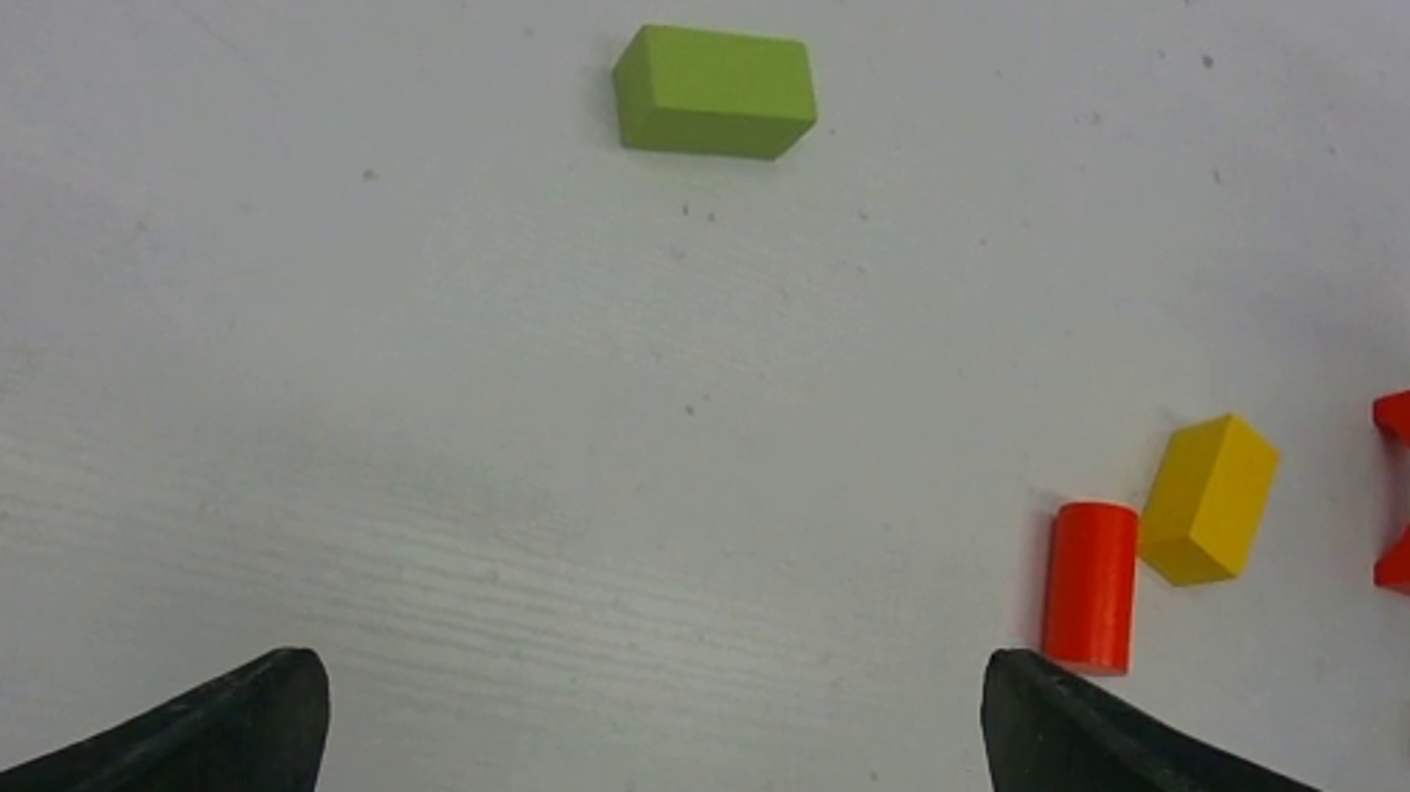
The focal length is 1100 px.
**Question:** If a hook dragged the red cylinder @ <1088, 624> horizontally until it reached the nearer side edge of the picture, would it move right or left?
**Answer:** right

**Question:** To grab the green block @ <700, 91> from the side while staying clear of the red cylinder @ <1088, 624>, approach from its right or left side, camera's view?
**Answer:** left

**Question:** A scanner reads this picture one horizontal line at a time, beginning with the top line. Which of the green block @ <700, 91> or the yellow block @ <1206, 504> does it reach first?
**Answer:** the green block

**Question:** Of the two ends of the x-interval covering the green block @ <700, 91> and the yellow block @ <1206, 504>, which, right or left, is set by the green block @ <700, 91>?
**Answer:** left

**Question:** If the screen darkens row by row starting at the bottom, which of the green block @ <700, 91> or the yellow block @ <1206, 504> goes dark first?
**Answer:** the yellow block

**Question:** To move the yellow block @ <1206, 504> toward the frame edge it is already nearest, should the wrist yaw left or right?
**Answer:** left

